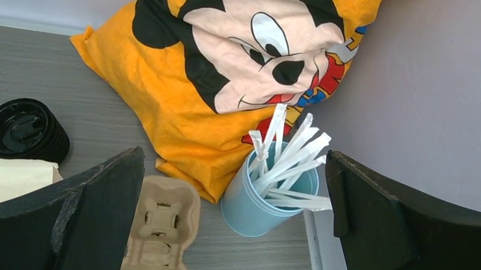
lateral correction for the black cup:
31 cm to the left
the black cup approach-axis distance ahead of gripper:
19 cm
